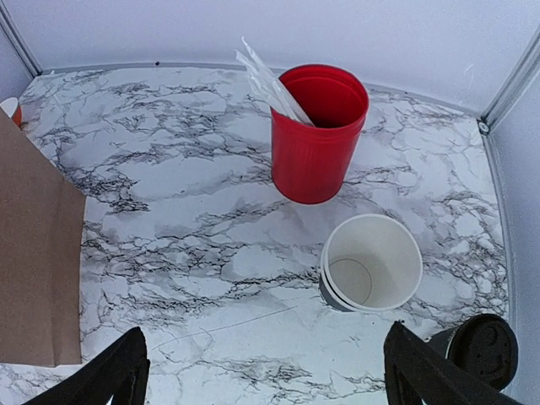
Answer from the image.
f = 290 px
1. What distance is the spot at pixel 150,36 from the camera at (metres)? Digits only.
0.525
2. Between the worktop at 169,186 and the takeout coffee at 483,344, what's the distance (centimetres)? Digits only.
43.5
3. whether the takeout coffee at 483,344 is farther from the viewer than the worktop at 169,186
No
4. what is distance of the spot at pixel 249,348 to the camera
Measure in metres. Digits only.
0.311
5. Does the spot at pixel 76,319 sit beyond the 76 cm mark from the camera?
No
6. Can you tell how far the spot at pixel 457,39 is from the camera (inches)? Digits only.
15.2
